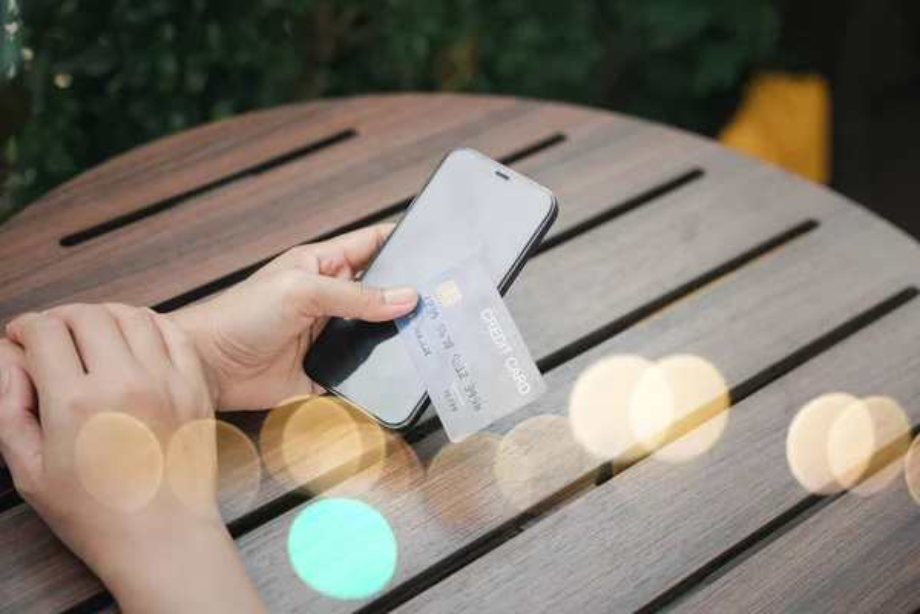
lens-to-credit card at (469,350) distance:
0.75 metres
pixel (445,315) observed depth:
0.77 metres
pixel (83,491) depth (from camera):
0.69 metres
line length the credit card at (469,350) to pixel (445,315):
0.03 metres
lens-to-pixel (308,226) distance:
0.91 metres
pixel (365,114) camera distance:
1.02 metres
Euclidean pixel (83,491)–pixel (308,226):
0.27 metres
